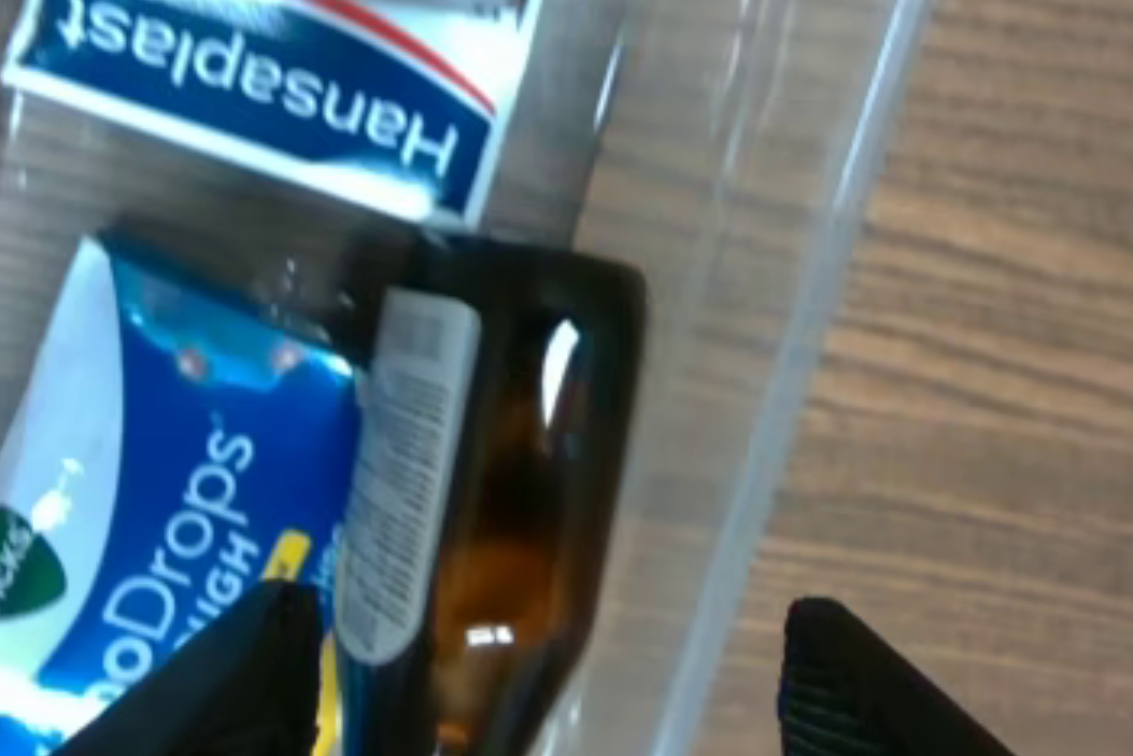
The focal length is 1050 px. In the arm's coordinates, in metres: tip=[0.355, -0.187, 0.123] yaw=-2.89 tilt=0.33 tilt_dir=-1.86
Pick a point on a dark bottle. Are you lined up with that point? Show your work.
Dark bottle: pixel (511, 327)
Going straight down, the gripper lands at: (474, 442)
Gap right in the picture ≈ 0.006 m
Gap up in the picture ≈ 0.015 m
Picture right, in the arm's axes = (cos(yaw), sin(yaw)) = (cos(-2.89), sin(-2.89)) = (-0.969, -0.249)
Picture up, in the arm's axes = (-sin(yaw), cos(yaw)) = (0.249, -0.969)
Move = gap right × picture right + gap up × picture up = 0.006 × (-0.969, -0.249) + 0.015 × (0.249, -0.969) = (-0.002, -0.016) m
Goal = tip + move = (0.355, -0.187) + (-0.002, -0.016) = (0.353, -0.203) m
Distance to move = √((-0.002)² + (-0.016)²) = 0.016 m
Lined up (within 0.02 m)? 0.016 < 0.02, so yes
